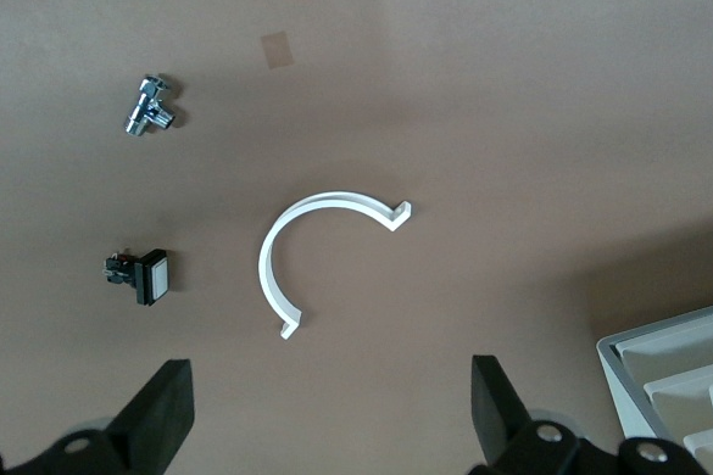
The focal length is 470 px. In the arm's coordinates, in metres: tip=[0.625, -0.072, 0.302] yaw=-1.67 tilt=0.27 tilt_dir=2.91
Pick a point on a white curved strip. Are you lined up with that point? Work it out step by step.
White curved strip: pixel (340, 200)
Going straight down, the gripper lands at: (364, 141)
Offset right in the image: about -0.024 m
Offset up in the image: about -0.054 m
Image right, in the arm's axes = (cos(yaw), sin(yaw)) = (cos(-1.67), sin(-1.67)) = (-0.099, -0.995)
Image up, in the arm's axes = (-sin(yaw), cos(yaw)) = (0.995, -0.099)
Move = offset right * image right + offset up * image up = -0.024 * (-0.099, -0.995) + (-0.054) * (0.995, -0.099) = (-0.051, 0.029) m
Target = tip + move = (0.625, -0.072) + (-0.051, 0.029) = (0.574, -0.043) m
Length of the move = sqrt((-0.051)^2 + 0.029^2) = 0.059 m
Lined up (within 0.02 m)? 0.059 >= 0.02, so no
